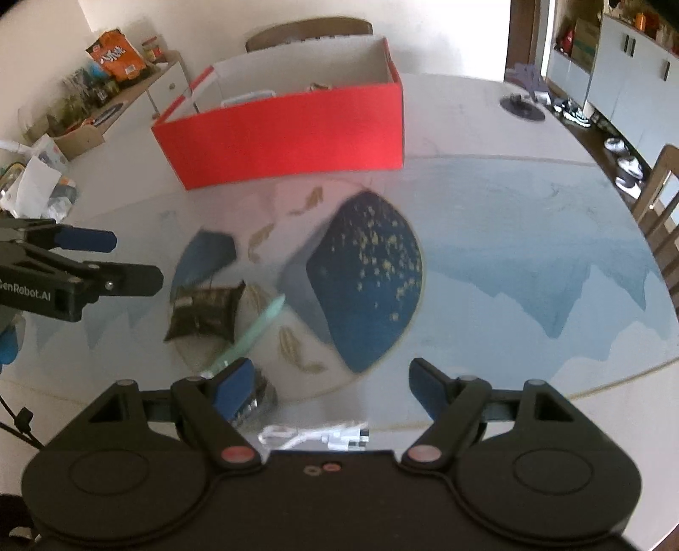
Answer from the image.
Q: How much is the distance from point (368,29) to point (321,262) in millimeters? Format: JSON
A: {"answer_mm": 1004}
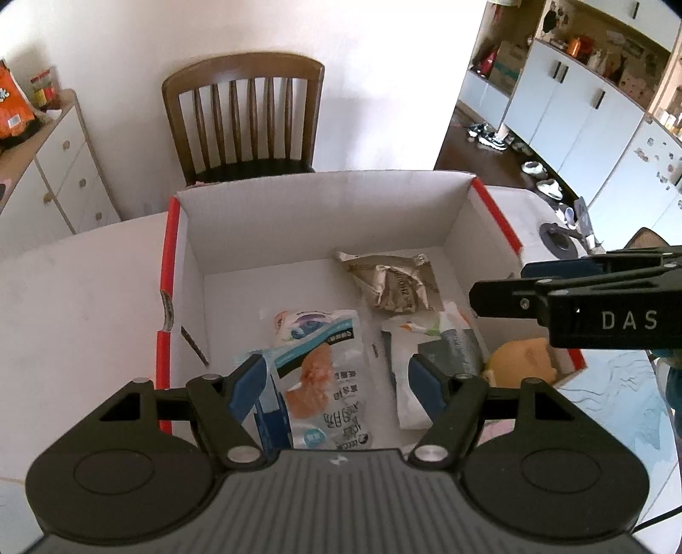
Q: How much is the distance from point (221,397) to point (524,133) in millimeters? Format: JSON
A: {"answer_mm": 2599}
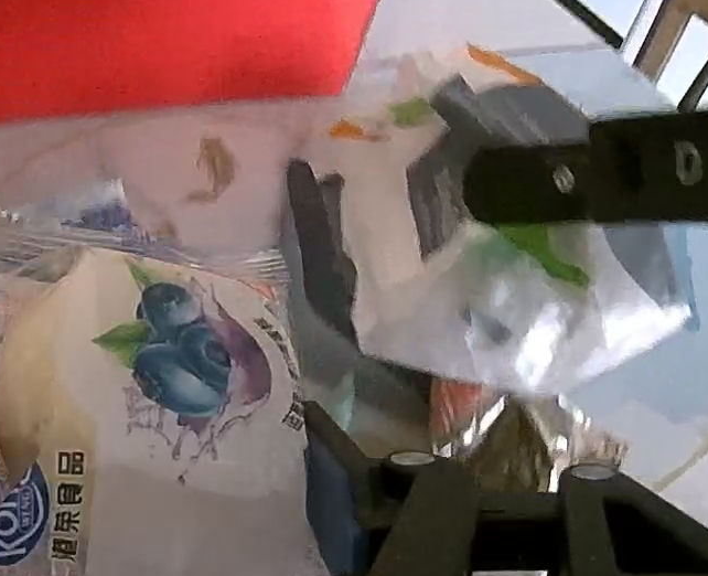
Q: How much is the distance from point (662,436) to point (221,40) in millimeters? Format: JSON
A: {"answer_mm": 266}
